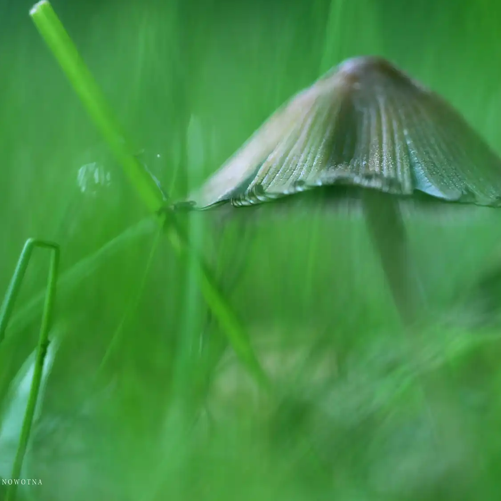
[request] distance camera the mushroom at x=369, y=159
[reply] Approximately 0.064 m.
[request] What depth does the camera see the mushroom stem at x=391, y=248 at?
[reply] It's about 0.071 m away.
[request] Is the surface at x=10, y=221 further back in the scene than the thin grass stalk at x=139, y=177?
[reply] yes
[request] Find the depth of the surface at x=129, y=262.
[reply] About 0.076 m.
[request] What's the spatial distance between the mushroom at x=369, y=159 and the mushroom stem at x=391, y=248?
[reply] Close to 0.010 m.
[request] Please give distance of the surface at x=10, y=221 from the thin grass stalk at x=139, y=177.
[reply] Roughly 0.032 m.
